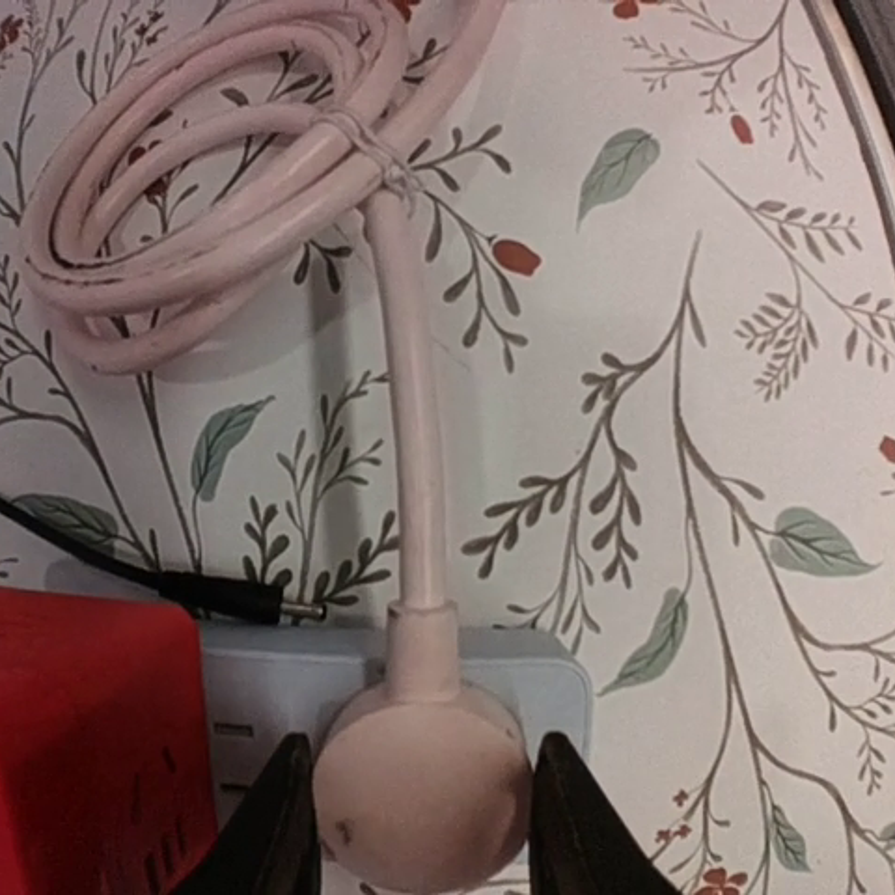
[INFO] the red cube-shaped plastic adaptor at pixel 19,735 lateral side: left
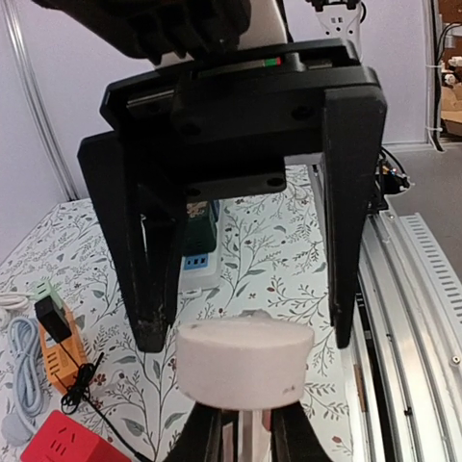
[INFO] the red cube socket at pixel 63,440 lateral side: left
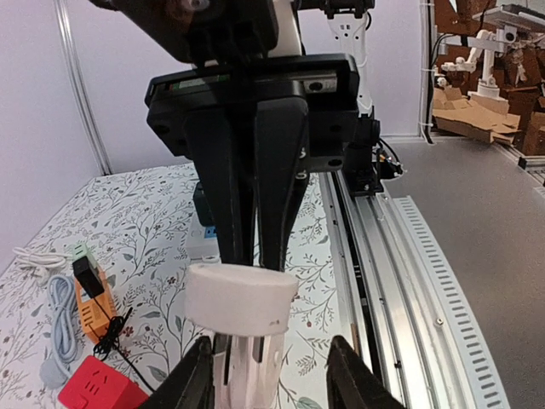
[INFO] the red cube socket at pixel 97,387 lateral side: left
